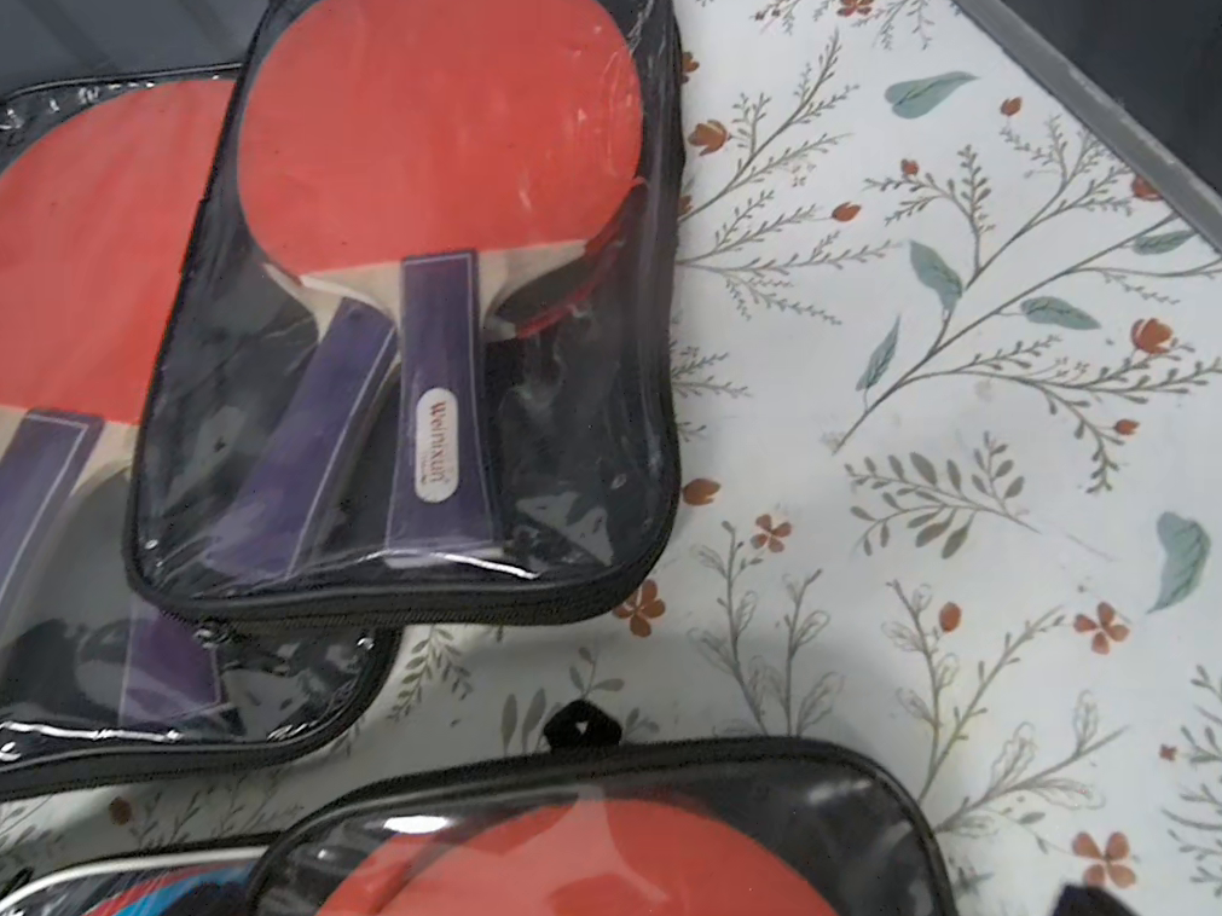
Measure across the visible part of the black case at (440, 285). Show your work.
Physical span ≈ 16.8 cm
Edge pixels: (184, 281), (671, 289)
Apparent span = √((671 − 184)² + (289 − 281)²) = 487 px
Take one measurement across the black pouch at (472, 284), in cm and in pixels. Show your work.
Physical span ≈ 16.8 cm
Edge pixels: (183, 281), (670, 287)
Apparent span = √((670 − 183)² + (287 − 281)²) = 487 px
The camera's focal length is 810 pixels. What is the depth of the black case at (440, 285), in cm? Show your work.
Distance from the camera = focal length × physical span / apparent span = 810 × 16.8 / 487 = 27.9 cm
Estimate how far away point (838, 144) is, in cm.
31.2
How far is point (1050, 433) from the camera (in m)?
0.25
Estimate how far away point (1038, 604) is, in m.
0.23
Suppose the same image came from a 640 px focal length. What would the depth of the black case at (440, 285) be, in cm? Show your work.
Distance from the camera = focal length × physical span / apparent span = 640 × 16.8 / 487 = 22.1 cm
